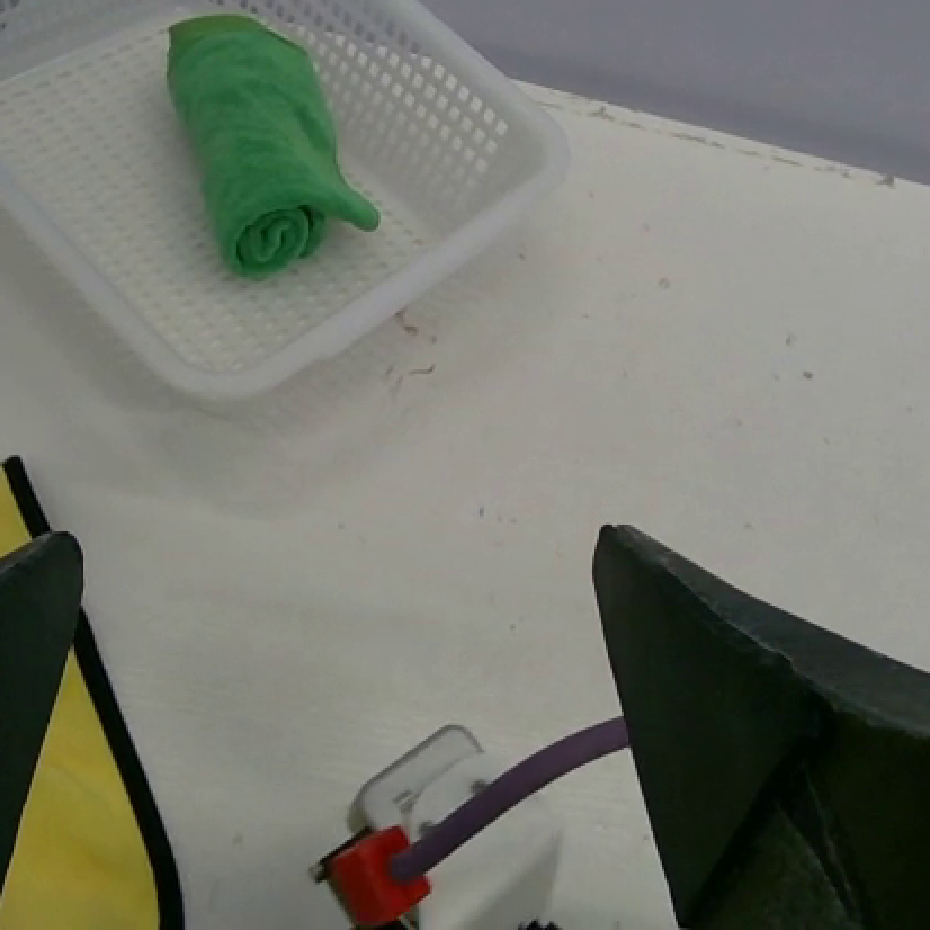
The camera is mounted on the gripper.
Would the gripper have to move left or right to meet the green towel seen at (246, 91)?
left

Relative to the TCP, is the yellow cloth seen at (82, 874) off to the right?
No.

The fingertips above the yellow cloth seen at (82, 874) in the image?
Yes.

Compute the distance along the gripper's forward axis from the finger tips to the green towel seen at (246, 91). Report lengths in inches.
15.1

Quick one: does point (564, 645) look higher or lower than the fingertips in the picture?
Lower.

